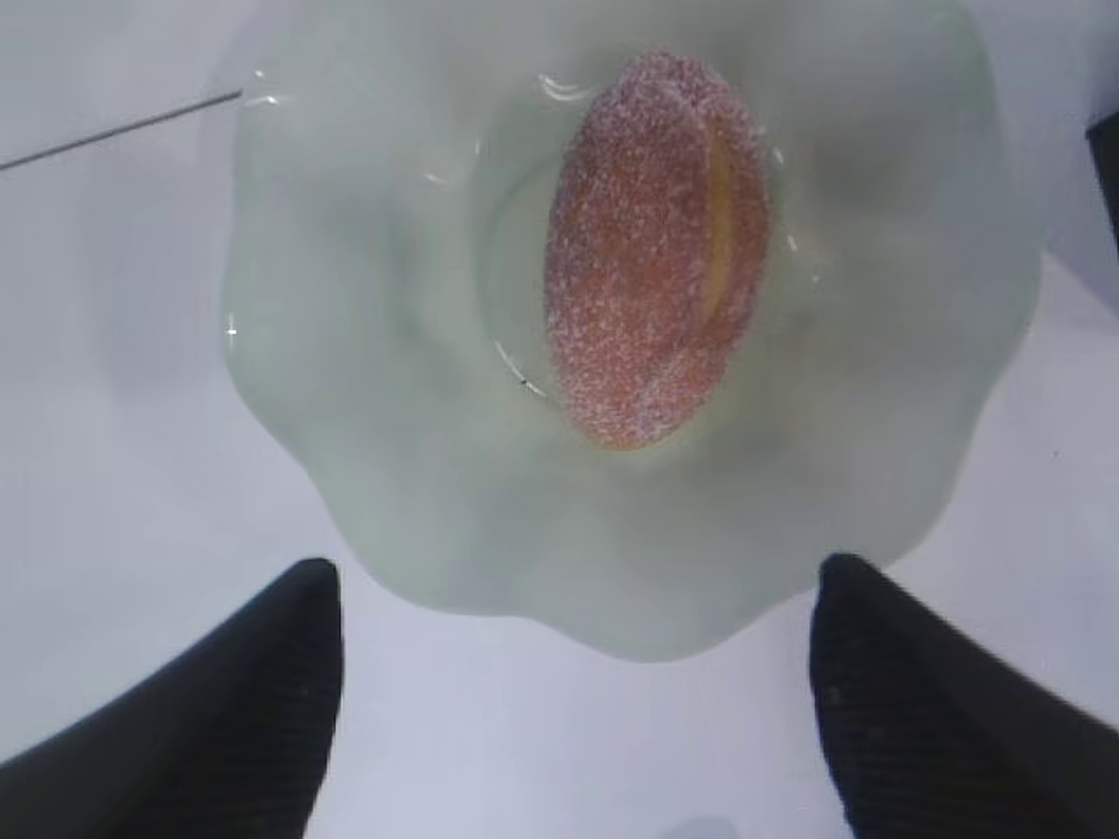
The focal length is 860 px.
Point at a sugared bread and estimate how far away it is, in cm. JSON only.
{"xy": [658, 245], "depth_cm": 22.0}
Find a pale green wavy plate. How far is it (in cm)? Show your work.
Pixel: (352, 402)
Endpoints: (224, 331), (1025, 331)
Apparent size = 1025 - 224 = 801 px
Physical size ~ 21.5 cm
Distance = focal length * physical size / apparent size = 860 * 21.5 / 801 = 23.1 cm
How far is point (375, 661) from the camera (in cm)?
28.6
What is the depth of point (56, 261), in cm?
29.2
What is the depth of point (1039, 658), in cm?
28.0
